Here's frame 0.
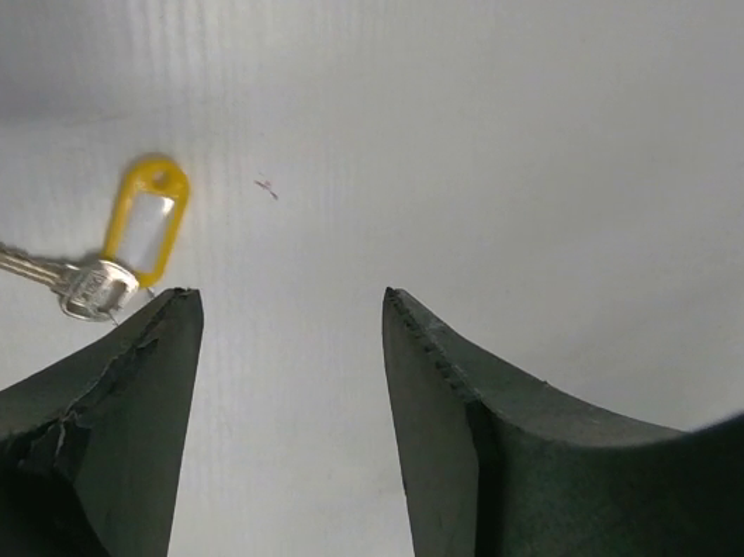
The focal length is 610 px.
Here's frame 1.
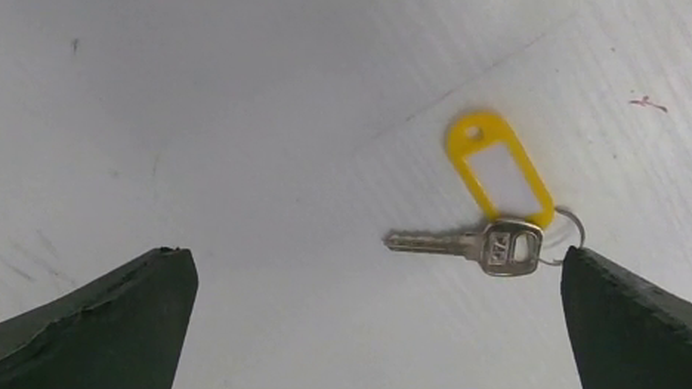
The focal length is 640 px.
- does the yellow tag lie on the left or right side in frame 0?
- Left.
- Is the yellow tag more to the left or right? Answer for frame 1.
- Right.
